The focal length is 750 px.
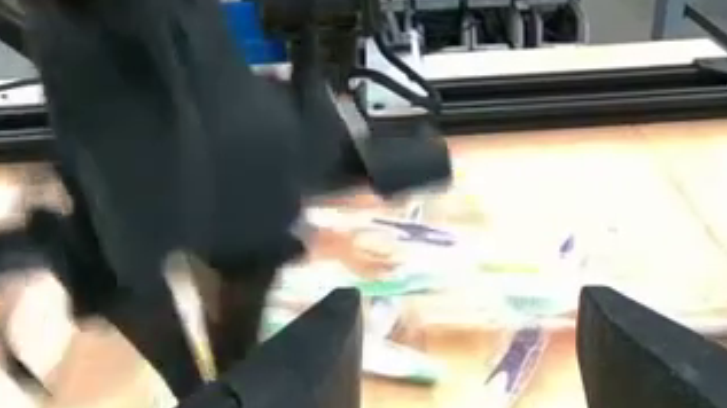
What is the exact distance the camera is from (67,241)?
0.20m

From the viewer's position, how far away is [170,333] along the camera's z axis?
223mm

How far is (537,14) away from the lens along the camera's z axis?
2197mm

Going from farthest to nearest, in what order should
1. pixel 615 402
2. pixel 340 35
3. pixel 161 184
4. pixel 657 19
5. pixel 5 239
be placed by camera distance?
pixel 657 19
pixel 340 35
pixel 5 239
pixel 161 184
pixel 615 402

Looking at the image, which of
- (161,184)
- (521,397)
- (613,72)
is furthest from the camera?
(613,72)

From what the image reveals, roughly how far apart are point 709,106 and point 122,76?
0.52m

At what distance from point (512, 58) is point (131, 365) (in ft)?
1.58

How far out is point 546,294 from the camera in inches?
16.26

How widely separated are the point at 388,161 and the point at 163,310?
0.08m

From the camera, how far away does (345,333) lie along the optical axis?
3.45 inches

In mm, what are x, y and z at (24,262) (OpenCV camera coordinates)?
(-97, 17, 215)

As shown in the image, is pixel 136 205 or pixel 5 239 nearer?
pixel 136 205

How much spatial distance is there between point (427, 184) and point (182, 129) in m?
0.09

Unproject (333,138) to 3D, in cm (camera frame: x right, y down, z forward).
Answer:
(-0.9, -2.0, 23.3)

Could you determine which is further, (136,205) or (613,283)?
(613,283)

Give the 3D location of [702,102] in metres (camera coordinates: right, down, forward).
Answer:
(0.272, -0.082, 0.579)

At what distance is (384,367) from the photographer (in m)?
0.37

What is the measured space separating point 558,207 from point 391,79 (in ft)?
0.64

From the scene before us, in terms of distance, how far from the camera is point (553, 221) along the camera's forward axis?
0.48 m

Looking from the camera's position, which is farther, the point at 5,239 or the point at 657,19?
the point at 657,19

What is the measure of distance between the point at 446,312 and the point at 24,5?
28.4 centimetres

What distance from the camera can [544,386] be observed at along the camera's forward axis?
0.35 meters

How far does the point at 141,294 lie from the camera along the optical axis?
0.680 ft
